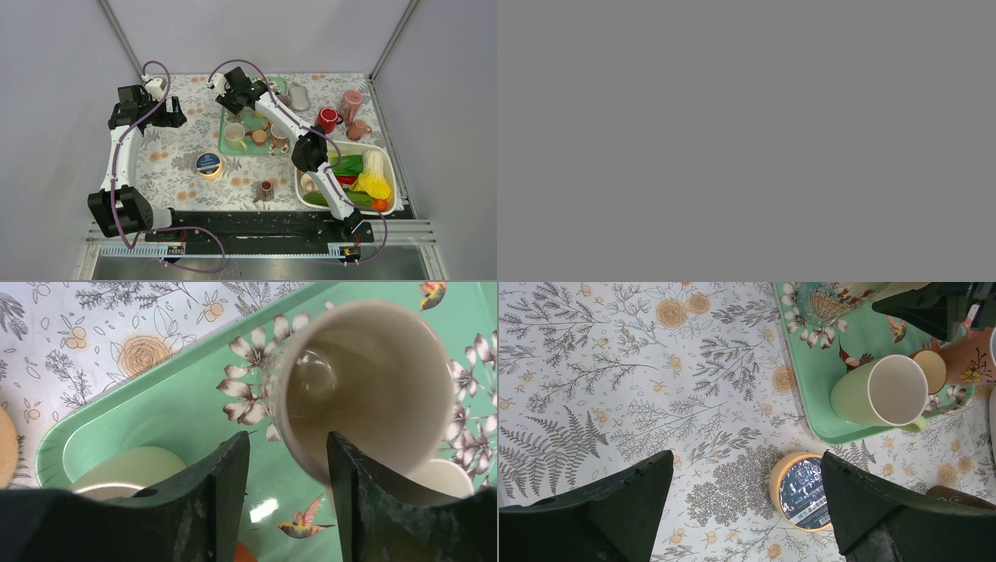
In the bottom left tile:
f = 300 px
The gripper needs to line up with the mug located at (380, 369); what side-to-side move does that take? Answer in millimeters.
61 mm right
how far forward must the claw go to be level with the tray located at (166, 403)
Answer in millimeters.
75 mm
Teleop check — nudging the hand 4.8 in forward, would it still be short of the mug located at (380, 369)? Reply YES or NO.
NO
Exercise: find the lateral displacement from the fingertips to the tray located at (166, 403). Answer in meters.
0.102 m left
